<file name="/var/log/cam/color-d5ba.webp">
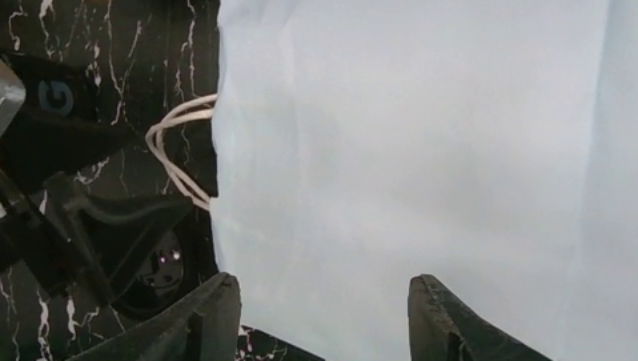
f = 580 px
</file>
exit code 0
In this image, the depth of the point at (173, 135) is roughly 43.7cm.
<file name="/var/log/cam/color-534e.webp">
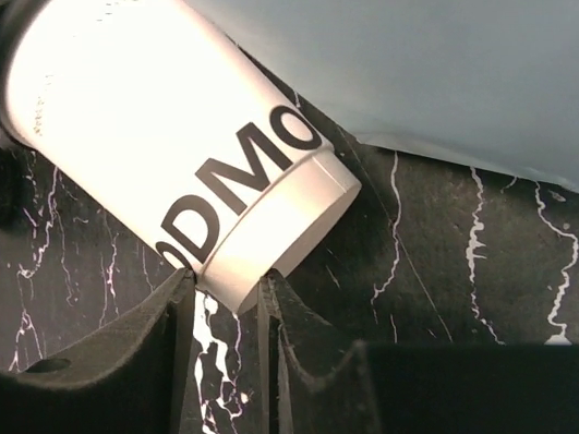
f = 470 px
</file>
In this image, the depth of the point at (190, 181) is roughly 13.9cm.
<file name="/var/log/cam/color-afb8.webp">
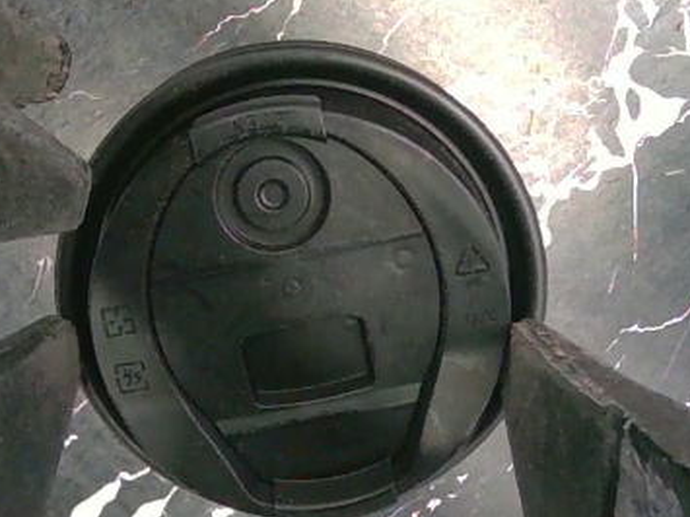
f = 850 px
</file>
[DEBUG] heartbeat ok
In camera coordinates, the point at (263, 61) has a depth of 14.1cm.
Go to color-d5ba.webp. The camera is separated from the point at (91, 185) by 47.8cm.
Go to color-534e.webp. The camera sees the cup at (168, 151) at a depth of 13.9cm.
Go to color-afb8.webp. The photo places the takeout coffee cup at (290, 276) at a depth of 13.9cm.
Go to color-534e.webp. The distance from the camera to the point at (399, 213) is 17.5cm.
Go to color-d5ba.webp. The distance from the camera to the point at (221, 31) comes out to 40.0cm.
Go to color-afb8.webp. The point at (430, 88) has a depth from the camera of 14.3cm.
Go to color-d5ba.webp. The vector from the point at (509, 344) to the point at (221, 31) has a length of 34.4cm.
